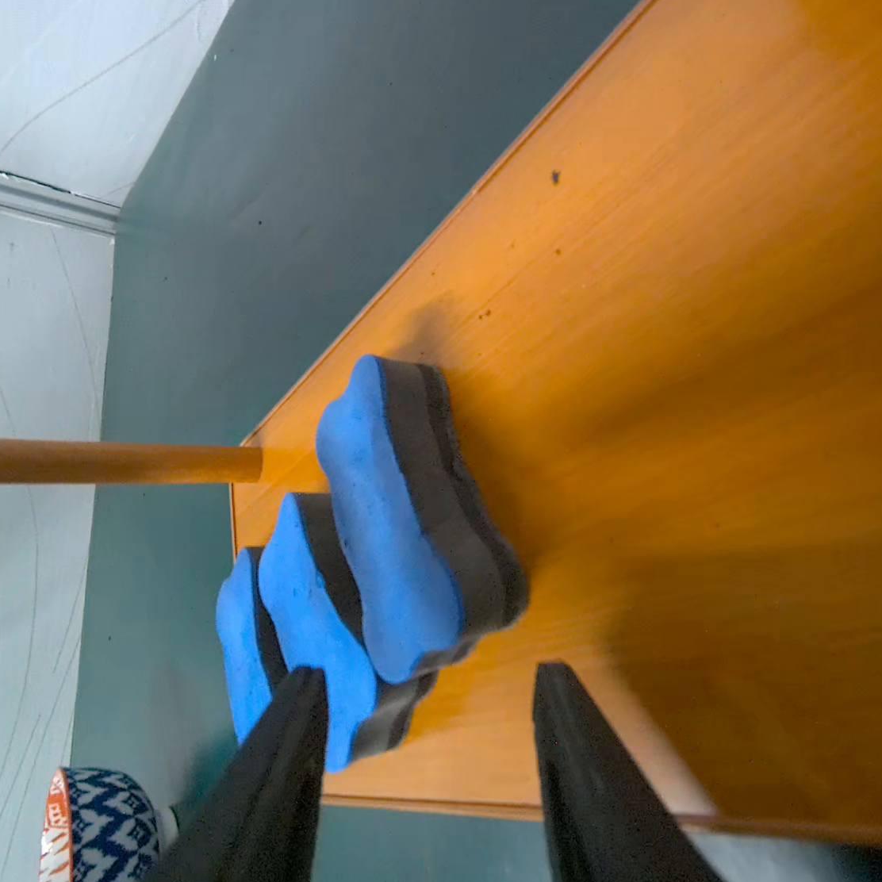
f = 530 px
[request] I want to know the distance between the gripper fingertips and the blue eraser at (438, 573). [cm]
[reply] 2.6 centimeters
